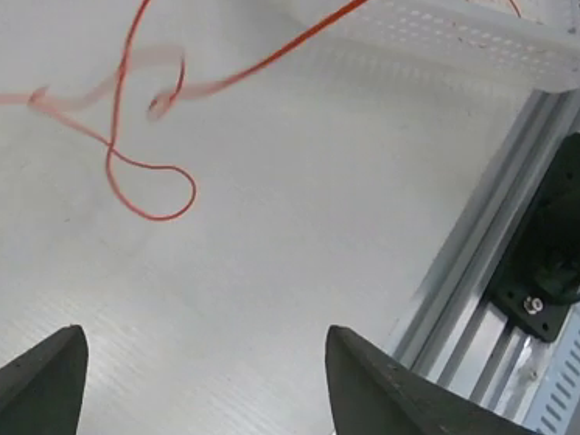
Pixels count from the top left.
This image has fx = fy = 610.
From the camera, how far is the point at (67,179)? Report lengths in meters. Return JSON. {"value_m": 0.373}
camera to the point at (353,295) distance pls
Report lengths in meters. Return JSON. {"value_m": 0.445}
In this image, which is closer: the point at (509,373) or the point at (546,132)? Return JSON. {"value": "point at (509,373)"}
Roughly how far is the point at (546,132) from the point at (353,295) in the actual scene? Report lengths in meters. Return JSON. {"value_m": 0.270}
